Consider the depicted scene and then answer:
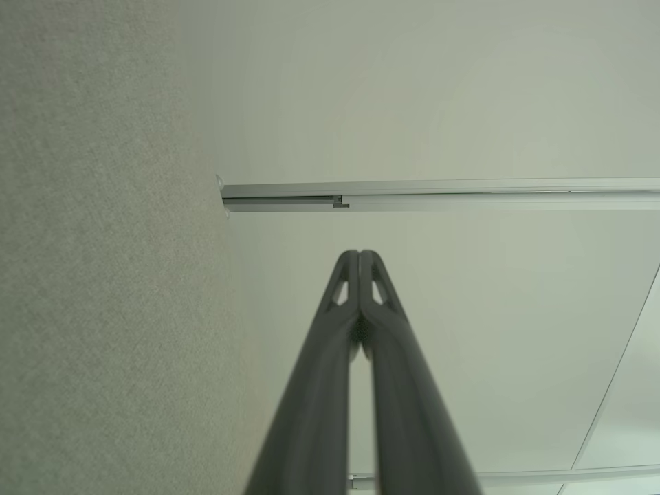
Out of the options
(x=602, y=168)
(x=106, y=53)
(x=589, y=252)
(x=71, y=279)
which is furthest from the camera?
(x=589, y=252)

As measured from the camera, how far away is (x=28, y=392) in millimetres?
170

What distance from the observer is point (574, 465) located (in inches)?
43.78

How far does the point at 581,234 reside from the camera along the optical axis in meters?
0.700

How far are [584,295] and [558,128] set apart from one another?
17.36 inches

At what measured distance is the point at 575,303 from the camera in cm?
78.8

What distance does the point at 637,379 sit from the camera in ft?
2.925

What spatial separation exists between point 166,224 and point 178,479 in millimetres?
210

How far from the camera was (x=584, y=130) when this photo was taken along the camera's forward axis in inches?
23.50

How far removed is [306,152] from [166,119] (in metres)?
0.403

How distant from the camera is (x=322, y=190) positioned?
713 mm

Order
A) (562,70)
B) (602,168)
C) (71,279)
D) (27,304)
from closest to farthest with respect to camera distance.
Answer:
(27,304) → (71,279) → (562,70) → (602,168)

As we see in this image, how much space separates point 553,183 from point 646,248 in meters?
0.311

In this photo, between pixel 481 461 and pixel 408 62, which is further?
pixel 481 461

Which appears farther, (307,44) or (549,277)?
(549,277)

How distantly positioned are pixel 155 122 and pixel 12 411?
20.9 centimetres

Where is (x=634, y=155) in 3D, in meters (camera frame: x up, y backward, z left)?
(0.190, -0.609, -0.630)

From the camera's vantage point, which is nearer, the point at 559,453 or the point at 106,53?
the point at 106,53

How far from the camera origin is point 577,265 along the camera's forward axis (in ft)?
2.417

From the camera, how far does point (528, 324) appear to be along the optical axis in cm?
83.2

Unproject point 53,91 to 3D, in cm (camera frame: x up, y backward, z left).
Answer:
(8.4, -18.6, 14.7)

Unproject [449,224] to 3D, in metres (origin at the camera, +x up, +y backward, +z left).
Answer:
(0.052, -0.721, -0.265)

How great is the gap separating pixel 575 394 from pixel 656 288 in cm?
40.3
